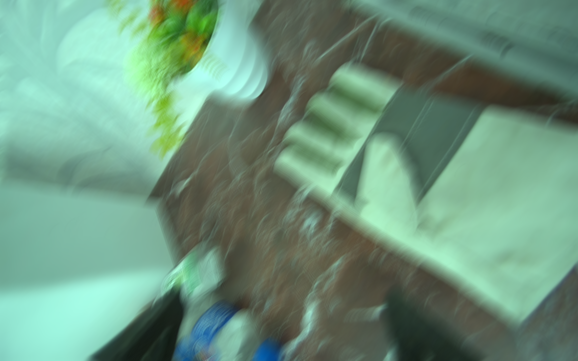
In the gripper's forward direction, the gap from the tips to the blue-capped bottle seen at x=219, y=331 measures 8.7 cm.
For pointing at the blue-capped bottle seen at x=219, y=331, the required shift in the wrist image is down.
